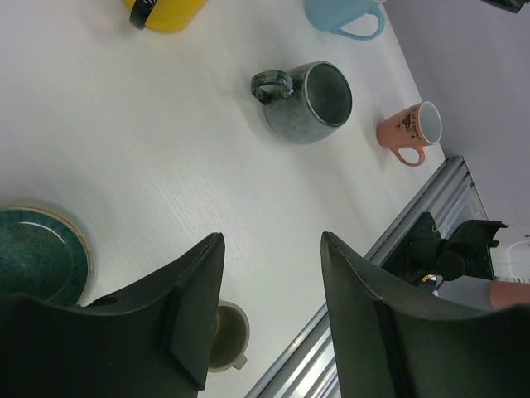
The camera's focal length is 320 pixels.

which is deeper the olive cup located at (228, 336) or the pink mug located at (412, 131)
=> The pink mug is more distant.
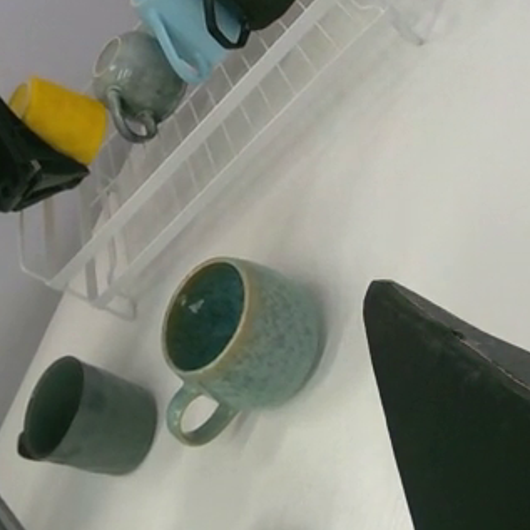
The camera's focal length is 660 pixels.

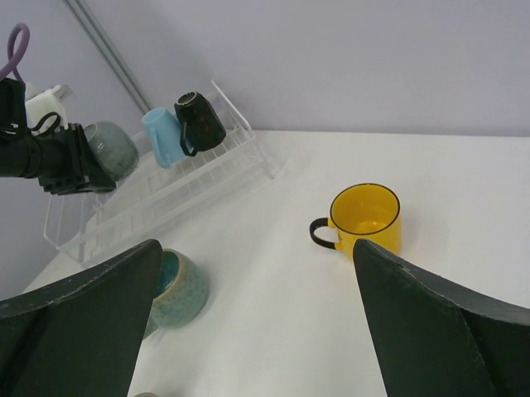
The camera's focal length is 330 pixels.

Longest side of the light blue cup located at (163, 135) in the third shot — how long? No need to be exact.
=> Around 12 cm, longest side.
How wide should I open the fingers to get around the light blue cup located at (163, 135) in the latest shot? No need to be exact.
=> The light blue cup located at (163, 135) in the latest shot: about 6 cm.
